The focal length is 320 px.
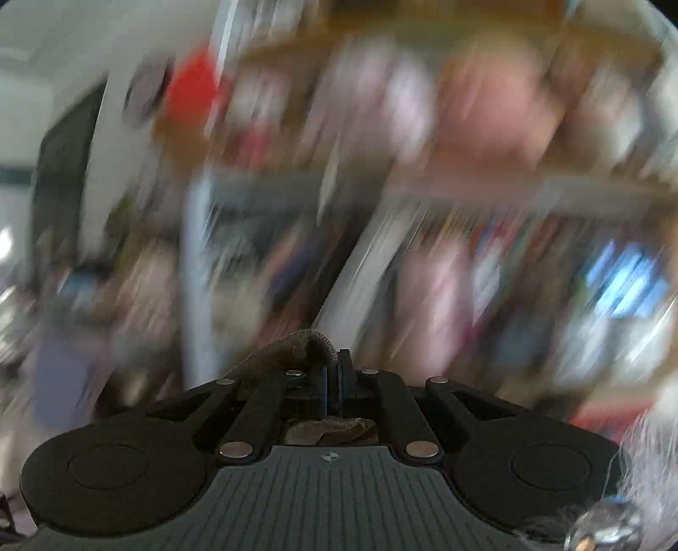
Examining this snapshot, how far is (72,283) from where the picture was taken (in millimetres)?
899

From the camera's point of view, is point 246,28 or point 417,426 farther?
point 246,28

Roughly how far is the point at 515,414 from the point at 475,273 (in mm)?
367

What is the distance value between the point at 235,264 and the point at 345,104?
0.327 meters

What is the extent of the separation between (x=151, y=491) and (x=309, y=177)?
473mm

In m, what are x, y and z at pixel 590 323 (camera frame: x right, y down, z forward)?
(0.336, 0.052, 0.301)

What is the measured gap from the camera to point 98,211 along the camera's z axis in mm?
1155

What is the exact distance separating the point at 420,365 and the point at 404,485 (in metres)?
0.382

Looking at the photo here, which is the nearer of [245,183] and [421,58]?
[421,58]

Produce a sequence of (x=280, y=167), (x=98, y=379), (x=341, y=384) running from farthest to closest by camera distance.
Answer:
(x=98, y=379), (x=280, y=167), (x=341, y=384)

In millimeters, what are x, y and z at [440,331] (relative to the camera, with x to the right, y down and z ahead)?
(145, 63, 395)

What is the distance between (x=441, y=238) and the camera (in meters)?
0.398

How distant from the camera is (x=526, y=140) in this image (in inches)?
12.12

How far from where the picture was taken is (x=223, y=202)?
1.779 ft

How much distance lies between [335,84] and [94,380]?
0.758 m

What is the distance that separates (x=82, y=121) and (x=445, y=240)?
2.062 m

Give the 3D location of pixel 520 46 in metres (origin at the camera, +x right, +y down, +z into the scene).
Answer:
(0.279, -0.345, 0.299)

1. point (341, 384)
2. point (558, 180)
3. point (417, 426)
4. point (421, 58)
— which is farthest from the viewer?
point (421, 58)

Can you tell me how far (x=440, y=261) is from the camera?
0.391 metres

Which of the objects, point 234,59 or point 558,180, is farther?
point 234,59

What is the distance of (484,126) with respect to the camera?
0.320 meters

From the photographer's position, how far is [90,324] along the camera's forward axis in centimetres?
71.7

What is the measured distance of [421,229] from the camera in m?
0.405
